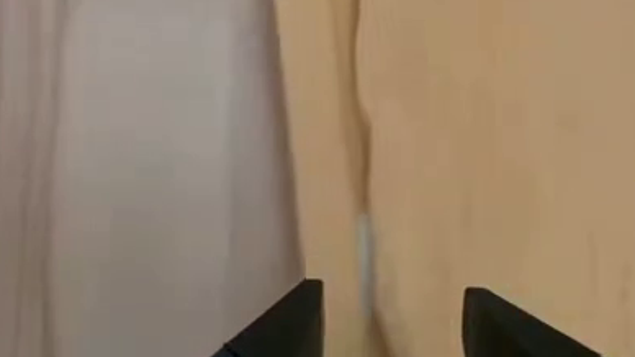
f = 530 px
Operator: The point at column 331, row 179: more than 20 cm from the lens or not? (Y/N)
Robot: N
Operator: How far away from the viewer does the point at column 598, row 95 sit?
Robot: 16.0 cm
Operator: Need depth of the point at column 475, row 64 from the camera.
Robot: 15.1 cm
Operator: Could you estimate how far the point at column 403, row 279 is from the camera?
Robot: 14.1 cm
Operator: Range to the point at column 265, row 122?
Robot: 14.1 cm
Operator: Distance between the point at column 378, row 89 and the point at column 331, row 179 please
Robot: 2.8 cm
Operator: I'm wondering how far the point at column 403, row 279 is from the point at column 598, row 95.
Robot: 8.4 cm
